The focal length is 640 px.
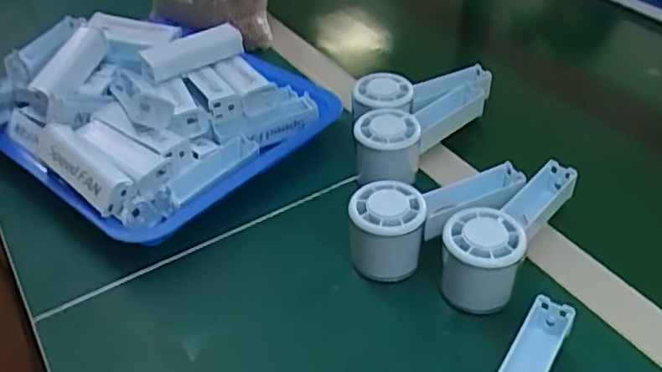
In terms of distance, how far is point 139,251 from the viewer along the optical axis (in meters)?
0.507

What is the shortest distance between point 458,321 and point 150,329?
22.9cm

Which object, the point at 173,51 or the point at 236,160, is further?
the point at 173,51

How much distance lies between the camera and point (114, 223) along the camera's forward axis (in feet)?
1.674

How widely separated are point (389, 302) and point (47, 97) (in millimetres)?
356

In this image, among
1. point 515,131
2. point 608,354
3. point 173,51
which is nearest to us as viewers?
point 608,354

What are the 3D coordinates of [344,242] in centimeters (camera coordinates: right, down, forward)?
(1.1, 4.7, 53.1)

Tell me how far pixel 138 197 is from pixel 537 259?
0.321m

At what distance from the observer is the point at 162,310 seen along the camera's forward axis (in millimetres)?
493

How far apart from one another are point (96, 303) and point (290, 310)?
0.146 metres

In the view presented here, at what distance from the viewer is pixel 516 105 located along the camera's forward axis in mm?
1374

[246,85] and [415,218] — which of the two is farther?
[246,85]

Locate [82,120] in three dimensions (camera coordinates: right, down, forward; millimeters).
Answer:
(-225, -60, 583)

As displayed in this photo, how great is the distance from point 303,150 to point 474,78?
18.8 cm

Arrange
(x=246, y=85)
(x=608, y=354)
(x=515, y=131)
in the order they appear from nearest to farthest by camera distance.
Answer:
(x=608, y=354), (x=246, y=85), (x=515, y=131)

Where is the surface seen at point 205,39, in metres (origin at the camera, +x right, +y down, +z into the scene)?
(-0.127, -0.148, 0.653)

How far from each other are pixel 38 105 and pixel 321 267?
311mm

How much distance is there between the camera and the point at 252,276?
0.522 meters

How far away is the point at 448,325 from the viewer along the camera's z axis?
47.7 centimetres

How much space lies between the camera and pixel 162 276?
513 millimetres

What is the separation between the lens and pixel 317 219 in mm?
559

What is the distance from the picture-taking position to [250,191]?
563mm

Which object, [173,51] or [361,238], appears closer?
[361,238]
